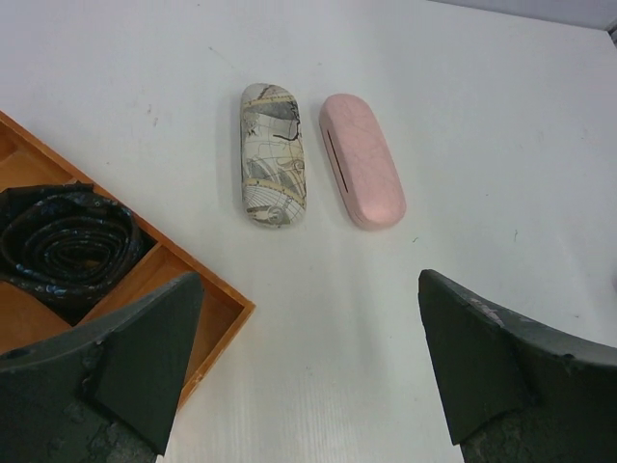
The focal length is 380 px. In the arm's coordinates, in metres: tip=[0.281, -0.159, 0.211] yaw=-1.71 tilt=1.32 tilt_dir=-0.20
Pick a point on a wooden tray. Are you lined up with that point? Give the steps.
Wooden tray: at (29, 163)
Where the gripper would land if lowered vertically: (252, 346)
Offset right in the image ≈ -0.198 m
Offset up in the image ≈ 0.138 m
Image right, in the arm's axes = (cos(yaw), sin(yaw)) = (cos(-1.71), sin(-1.71)) = (-0.139, -0.990)
Image up, in the arm's axes = (-sin(yaw), cos(yaw)) = (0.990, -0.139)
Move = offset right × image right + offset up × image up = -0.198 × (-0.139, -0.990) + 0.138 × (0.990, -0.139) = (0.164, 0.177) m
Target = tip + move = (0.281, -0.159) + (0.164, 0.177) = (0.445, 0.018) m
Distance to move = √(0.164² + 0.177²) = 0.241 m
Lined up (within 0.02 m)? 0.241 ≥ 0.02, so no
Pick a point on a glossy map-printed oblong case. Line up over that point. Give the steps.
Glossy map-printed oblong case: at (273, 154)
Where the gripper would land if lowered vertically: (252, 346)
Offset right in the image ≈ 0.004 m
Offset up in the image ≈ 0.169 m
Image right, in the arm's axes = (cos(yaw), sin(yaw)) = (cos(-1.71), sin(-1.71)) = (-0.139, -0.990)
Image up, in the arm's axes = (-sin(yaw), cos(yaw)) = (0.990, -0.139)
Move = offset right × image right + offset up × image up = 0.004 × (-0.139, -0.990) + 0.169 × (0.990, -0.139) = (0.167, -0.027) m
Target = tip + move = (0.281, -0.159) + (0.167, -0.027) = (0.448, -0.186) m
Distance to move = √(0.167² + (-0.027)²) = 0.169 m
Already lined up (within 0.02 m)? 0.169 ≥ 0.02, so no
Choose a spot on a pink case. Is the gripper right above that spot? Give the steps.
Pink case: at (361, 159)
Where the gripper would land if lowered vertically: (252, 346)
Offset right in the image ≈ 0.093 m
Offset up in the image ≈ 0.181 m
Image right, in the arm's axes = (cos(yaw), sin(yaw)) = (cos(-1.71), sin(-1.71)) = (-0.139, -0.990)
Image up, in the arm's axes = (-sin(yaw), cos(yaw)) = (0.990, -0.139)
Move = offset right × image right + offset up × image up = 0.093 × (-0.139, -0.990) + 0.181 × (0.990, -0.139) = (0.166, -0.117) m
Target = tip + move = (0.281, -0.159) + (0.166, -0.117) = (0.447, -0.276) m
Distance to move = √(0.166² + (-0.117)²) = 0.203 m
Lined up (within 0.02 m)? 0.203 ≥ 0.02, so no
